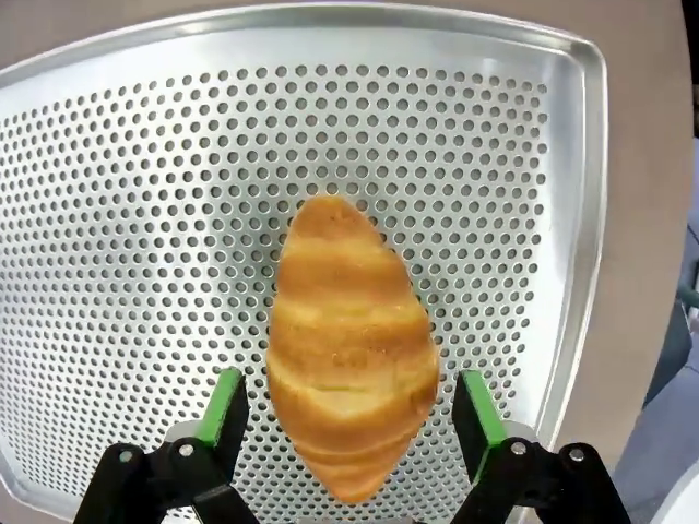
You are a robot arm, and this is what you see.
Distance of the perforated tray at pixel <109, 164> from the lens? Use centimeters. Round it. The depth is 15 centimeters.
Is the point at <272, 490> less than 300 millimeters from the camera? yes
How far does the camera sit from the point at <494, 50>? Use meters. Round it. Somewhere near 0.14 meters.
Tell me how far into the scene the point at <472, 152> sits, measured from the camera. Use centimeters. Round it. I'd say 16 centimeters.
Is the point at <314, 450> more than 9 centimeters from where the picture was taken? yes
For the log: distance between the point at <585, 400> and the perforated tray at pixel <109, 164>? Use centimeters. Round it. Around 28 centimeters.
